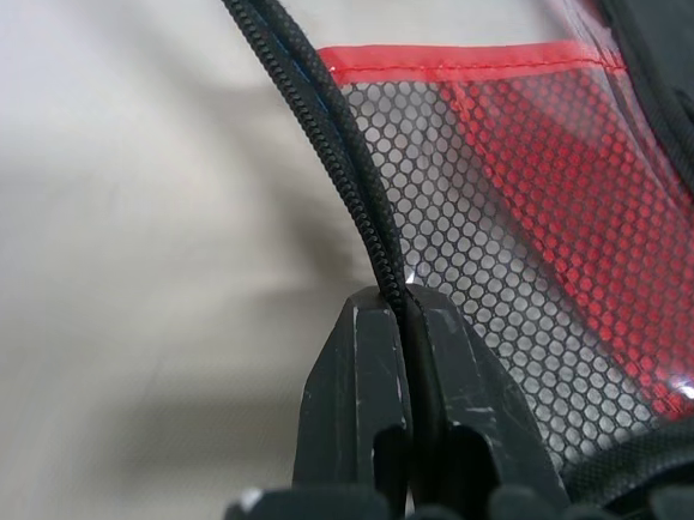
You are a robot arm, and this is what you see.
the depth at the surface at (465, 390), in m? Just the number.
0.064
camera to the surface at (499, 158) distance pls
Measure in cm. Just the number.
12.3
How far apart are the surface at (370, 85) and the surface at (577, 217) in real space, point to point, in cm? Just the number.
6.4
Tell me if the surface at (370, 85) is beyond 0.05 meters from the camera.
yes
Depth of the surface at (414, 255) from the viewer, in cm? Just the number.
10.7
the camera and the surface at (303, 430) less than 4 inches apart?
yes
